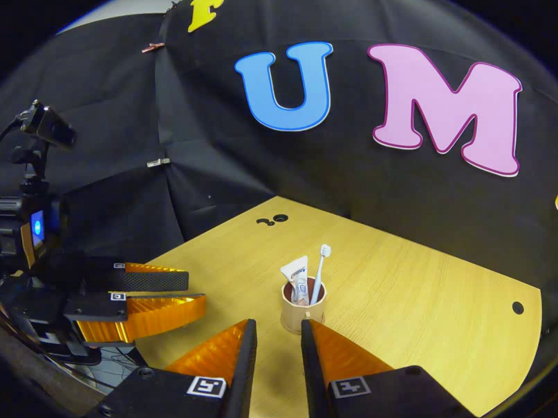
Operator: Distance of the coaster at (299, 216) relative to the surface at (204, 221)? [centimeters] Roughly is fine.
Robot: Can't see any coaster
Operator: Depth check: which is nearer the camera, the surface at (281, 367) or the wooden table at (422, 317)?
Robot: surface at (281, 367)
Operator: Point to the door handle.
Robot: No door handle in view
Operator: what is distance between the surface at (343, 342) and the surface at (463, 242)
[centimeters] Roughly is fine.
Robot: 60
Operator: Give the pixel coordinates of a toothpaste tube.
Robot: (299, 278)
